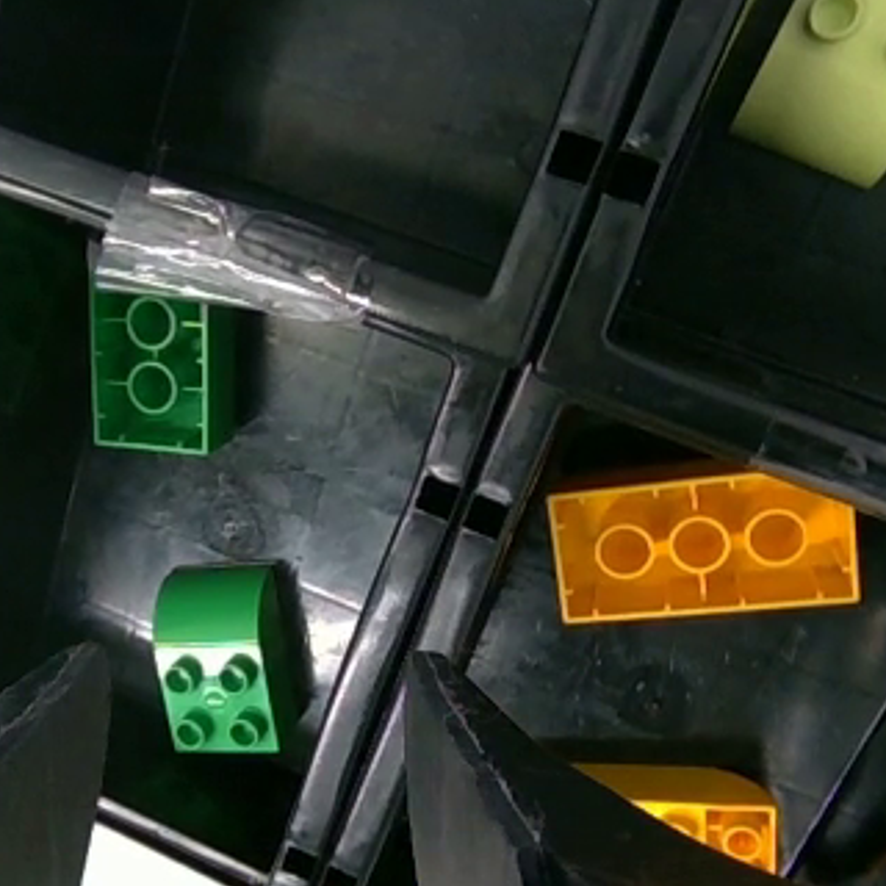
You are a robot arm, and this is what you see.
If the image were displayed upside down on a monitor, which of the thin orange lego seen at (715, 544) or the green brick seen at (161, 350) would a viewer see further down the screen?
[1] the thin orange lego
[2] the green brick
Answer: 2
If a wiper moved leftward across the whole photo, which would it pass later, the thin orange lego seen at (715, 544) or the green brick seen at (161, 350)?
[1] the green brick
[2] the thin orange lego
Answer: 1
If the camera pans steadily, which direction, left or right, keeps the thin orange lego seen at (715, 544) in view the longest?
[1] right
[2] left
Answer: 1
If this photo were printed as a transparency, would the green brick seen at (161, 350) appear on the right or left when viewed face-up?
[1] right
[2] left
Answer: 2
